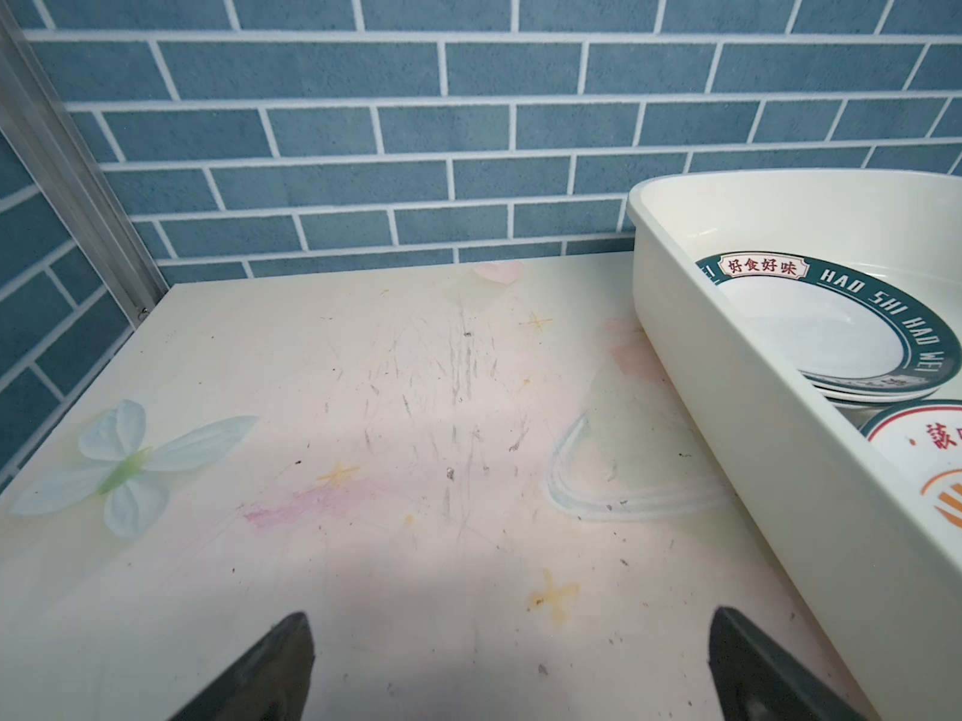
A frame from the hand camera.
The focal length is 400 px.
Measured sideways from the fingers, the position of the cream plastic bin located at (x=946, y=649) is 12.5 centimetres right.
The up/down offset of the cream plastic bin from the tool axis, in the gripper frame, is 2.3 centimetres down.
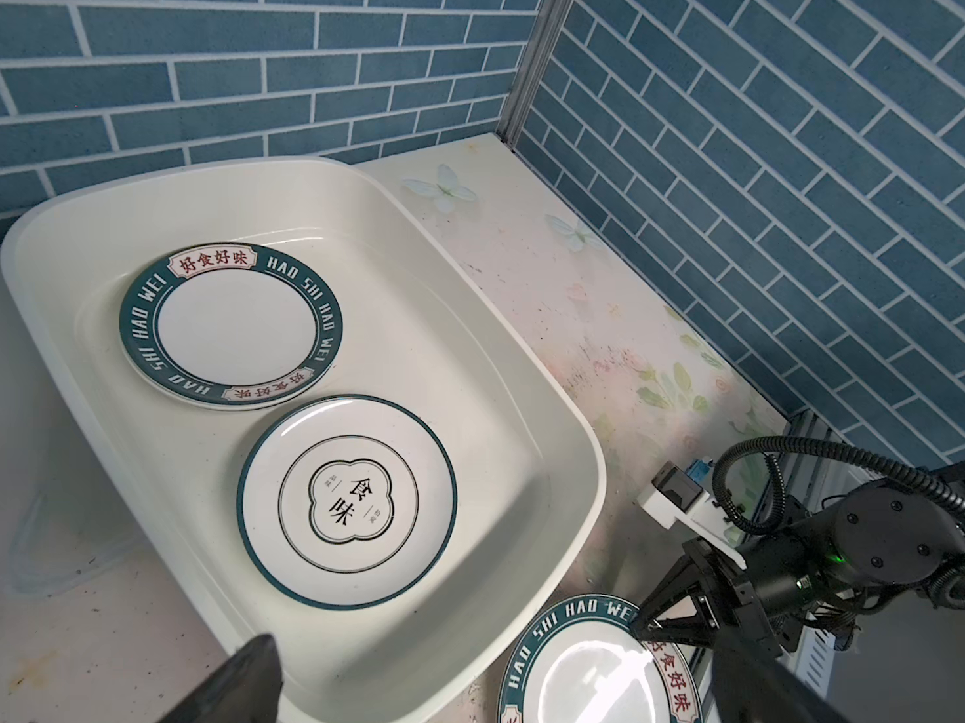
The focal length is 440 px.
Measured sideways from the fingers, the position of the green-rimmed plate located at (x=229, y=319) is 24.8 centimetres left.
